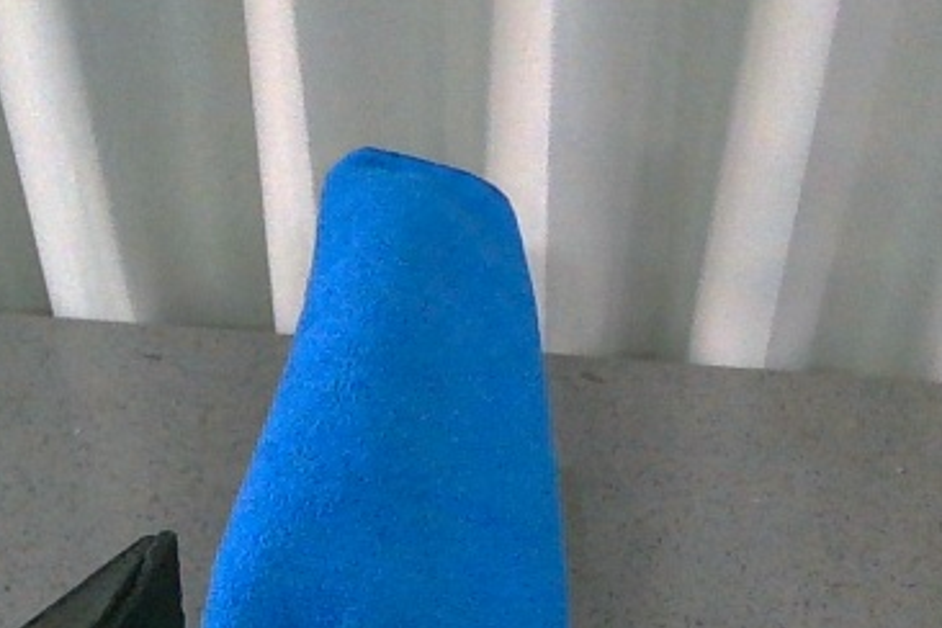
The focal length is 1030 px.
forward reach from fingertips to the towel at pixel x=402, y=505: 17 cm
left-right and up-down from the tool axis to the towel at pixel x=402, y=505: left 4 cm / down 13 cm
